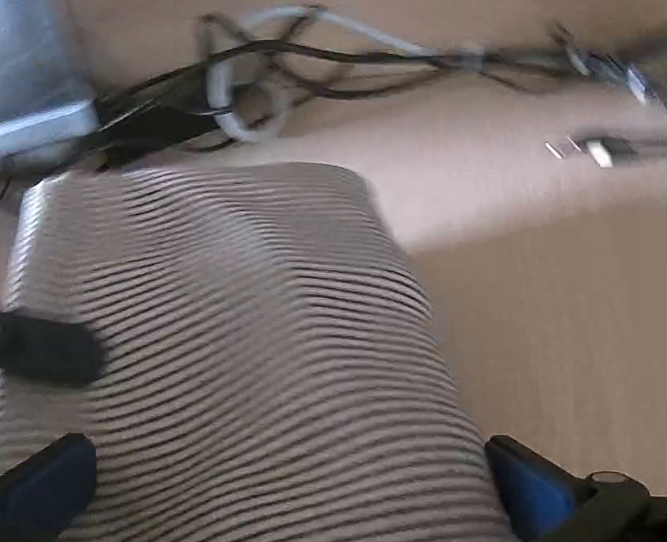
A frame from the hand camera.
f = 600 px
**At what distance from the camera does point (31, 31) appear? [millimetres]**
Approx. 260 millimetres.

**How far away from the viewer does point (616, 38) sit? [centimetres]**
Approx. 35.3 centimetres.

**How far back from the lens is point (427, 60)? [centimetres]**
Approx. 37.2 centimetres.

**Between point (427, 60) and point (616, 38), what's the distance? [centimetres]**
Approx. 13.3 centimetres.

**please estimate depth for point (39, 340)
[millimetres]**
Approx. 123 millimetres.

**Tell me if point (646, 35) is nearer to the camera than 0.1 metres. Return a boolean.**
False

